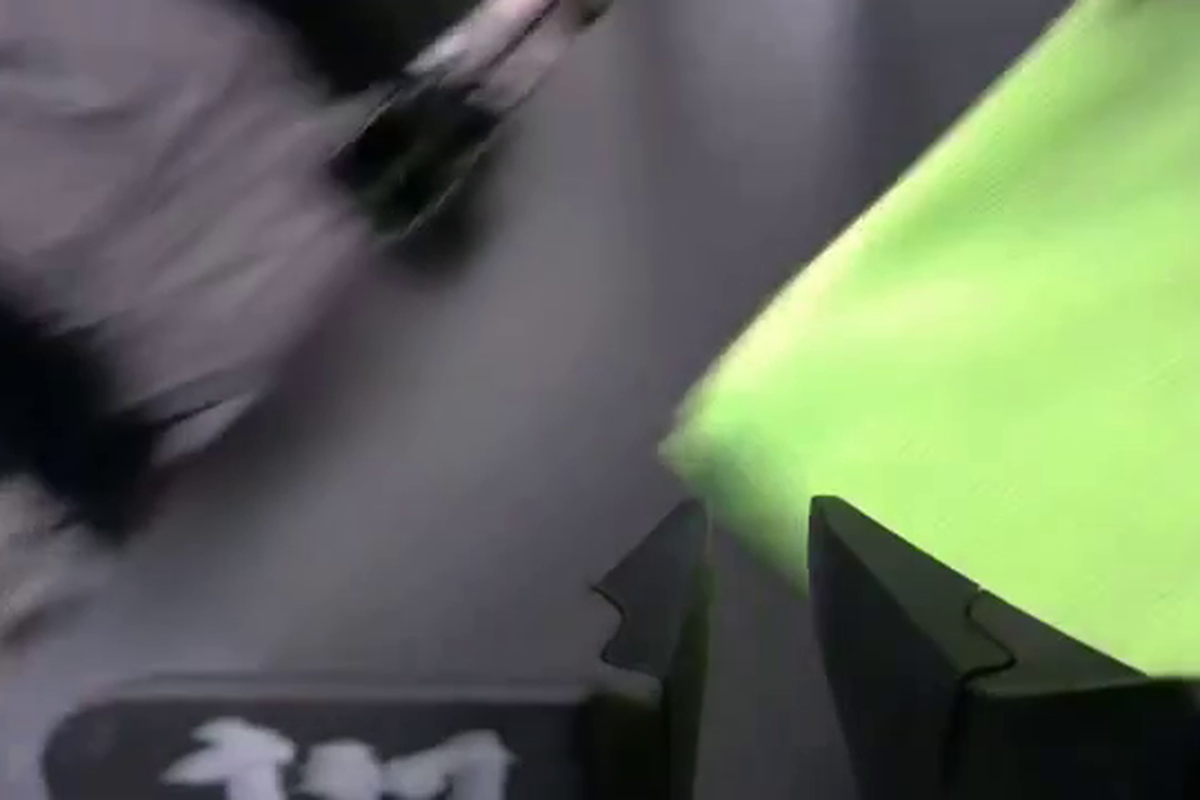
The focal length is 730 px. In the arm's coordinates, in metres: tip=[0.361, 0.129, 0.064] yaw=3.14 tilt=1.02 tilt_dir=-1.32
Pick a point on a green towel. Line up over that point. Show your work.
Green towel: pixel (1072, 365)
Where the gripper would land: (851, 650)
Gap right in the image ≈ 0.062 m
Gap up in the image ≈ 0.059 m
Image right, in the arm's axes = (cos(yaw), sin(yaw)) = (cos(3.14), sin(3.14)) = (-1.000, 0.002)
Image up, in the arm's axes = (-sin(yaw), cos(yaw)) = (-0.002, -1.000)
Move = gap right × image right + gap up × image up = 0.062 × (-1.000, 0.002) + 0.059 × (-0.002, -1.000) = (-0.062, -0.059) m
New position = tip + move = (0.361, 0.129) + (-0.062, -0.059) = (0.299, 0.070) m
Length of the move = √((-0.062)² + (-0.059)²) = 0.086 m
Already lined up (within 0.02 m)? 0.086 ≥ 0.02, so no
